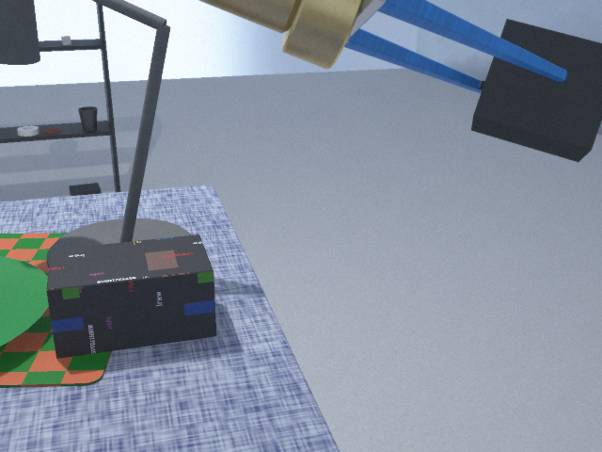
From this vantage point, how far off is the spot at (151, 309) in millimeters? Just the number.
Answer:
570
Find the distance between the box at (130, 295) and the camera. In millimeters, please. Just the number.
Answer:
561
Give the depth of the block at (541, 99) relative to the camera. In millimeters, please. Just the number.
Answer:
394
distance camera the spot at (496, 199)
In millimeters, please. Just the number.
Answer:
2866
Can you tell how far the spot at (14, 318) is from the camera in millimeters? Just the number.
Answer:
600
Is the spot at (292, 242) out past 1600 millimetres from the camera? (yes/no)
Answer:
Yes.
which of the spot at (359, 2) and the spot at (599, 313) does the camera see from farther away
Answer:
spot at (599, 313)
